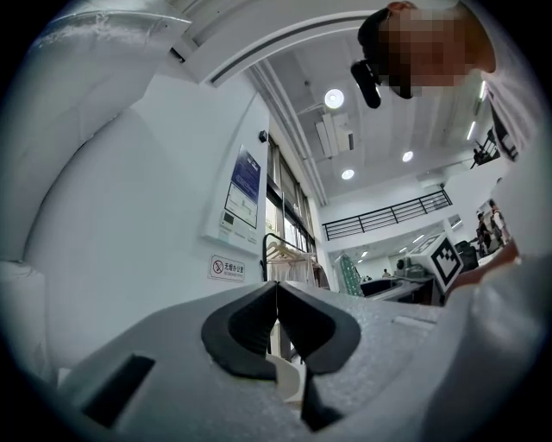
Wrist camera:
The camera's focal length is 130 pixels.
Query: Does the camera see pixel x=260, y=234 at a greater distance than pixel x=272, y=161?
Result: no
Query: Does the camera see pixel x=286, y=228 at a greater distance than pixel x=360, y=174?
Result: no
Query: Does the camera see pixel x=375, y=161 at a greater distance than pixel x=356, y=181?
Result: no
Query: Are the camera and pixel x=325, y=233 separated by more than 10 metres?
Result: no
